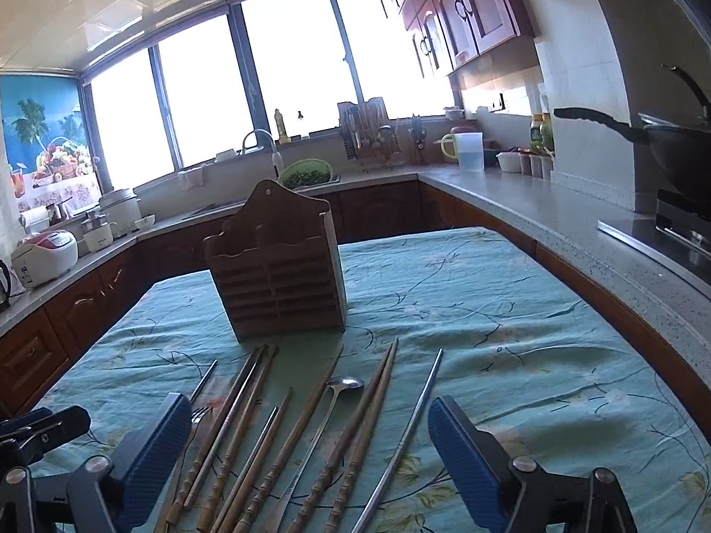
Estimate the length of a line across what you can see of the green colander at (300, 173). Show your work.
Actual size ~ 26.7 cm
Edge pixels: (278, 177), (332, 168)
Apparent size = sqrt((332 - 278)**2 + (177 - 168)**2) = 55 px
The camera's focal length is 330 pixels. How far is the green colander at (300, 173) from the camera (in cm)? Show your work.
Depth = focal length * actual size / apparent size = 330 * 26.7 / 55 = 160.2 cm
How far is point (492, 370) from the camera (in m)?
0.24
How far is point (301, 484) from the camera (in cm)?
19.5
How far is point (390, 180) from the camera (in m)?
1.21
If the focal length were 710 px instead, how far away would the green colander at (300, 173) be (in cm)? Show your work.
Depth = focal length * actual size / apparent size = 710 * 26.7 / 55 = 344.7 cm
